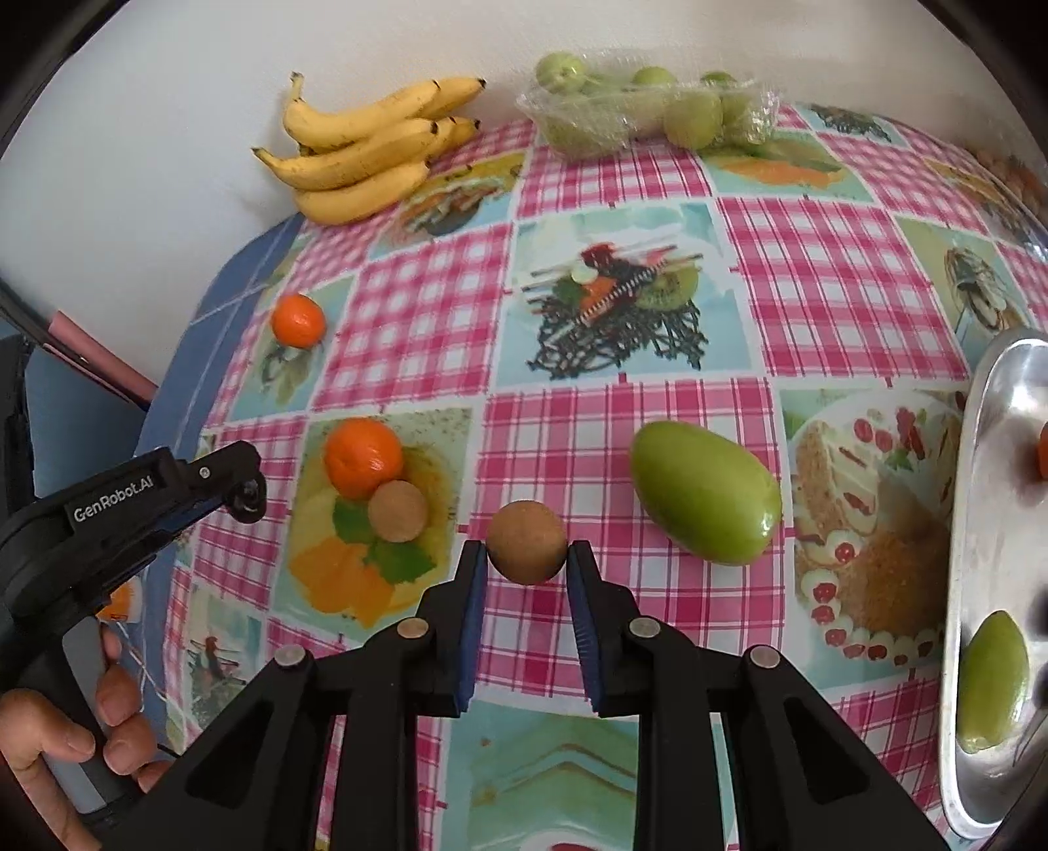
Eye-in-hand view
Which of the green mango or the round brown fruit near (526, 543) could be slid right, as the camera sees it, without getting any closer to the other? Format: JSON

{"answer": "the green mango"}

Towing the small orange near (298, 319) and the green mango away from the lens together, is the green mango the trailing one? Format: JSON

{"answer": "yes"}

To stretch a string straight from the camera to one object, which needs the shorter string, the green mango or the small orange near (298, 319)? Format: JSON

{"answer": "the green mango"}

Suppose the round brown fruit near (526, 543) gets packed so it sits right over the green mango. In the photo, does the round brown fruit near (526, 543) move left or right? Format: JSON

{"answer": "right"}

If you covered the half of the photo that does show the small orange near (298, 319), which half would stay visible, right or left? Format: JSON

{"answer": "right"}

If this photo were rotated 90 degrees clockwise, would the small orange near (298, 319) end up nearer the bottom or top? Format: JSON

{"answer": "top"}

